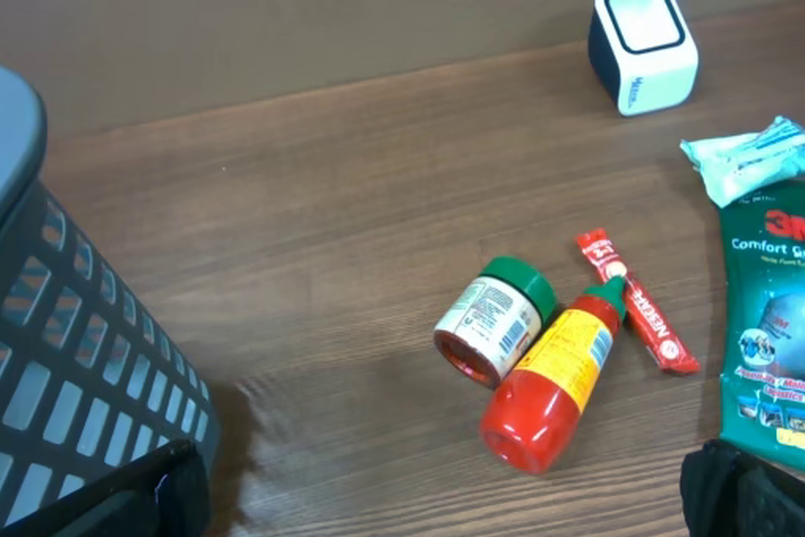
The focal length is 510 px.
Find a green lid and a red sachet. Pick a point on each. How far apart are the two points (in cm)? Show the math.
Green lid: pixel (505, 269), depth ≈ 39.6 cm
Red sachet: pixel (652, 329), depth ≈ 41.7 cm
Gap in the image plane ≈ 13.2 cm
Depth gap = 41.7 − 39.6 = 2.1 cm
Distance = √(gap in the image plane² + depth gap²) = √(13.2² + 2.1²) = 13.4 cm
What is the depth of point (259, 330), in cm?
45.6
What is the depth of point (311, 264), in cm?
49.1
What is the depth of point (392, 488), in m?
0.378
